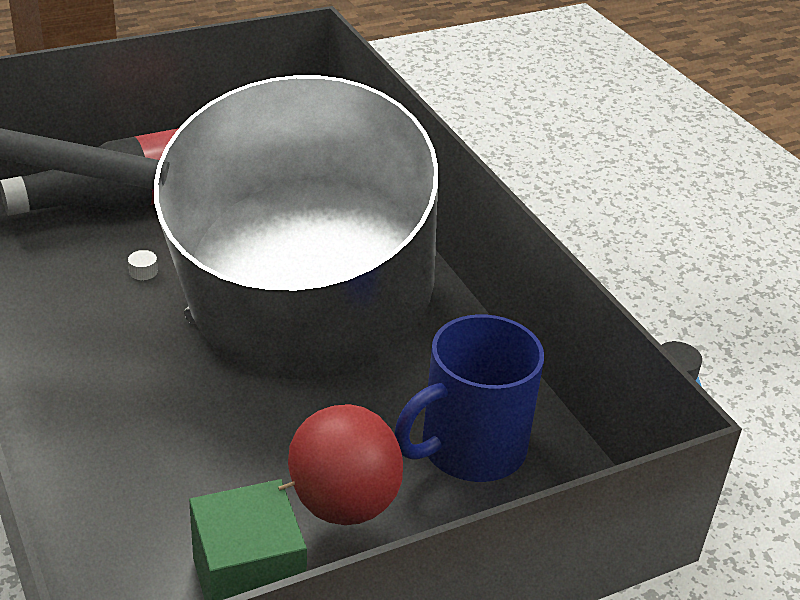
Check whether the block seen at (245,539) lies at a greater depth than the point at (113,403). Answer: no
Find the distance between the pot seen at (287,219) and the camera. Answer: 97.2 cm
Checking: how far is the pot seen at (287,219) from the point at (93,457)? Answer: 25.7 cm
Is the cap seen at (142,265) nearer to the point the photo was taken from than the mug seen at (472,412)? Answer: no
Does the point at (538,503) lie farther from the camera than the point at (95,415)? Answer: no
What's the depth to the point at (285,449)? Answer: 83.8 cm
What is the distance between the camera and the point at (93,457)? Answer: 82.1 cm
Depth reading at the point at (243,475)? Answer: 81.6 cm
